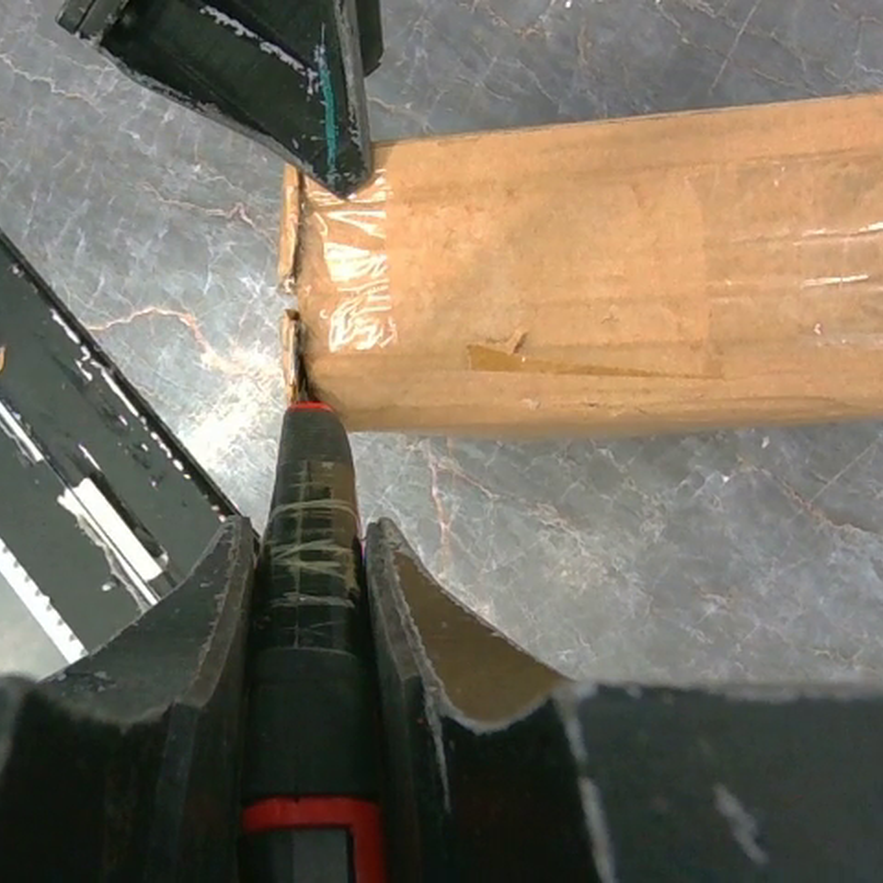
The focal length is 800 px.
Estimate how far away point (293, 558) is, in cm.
13.3
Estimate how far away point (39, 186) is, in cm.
46.4
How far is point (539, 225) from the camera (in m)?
0.212
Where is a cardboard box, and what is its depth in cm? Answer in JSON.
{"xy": [650, 275], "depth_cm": 20.6}
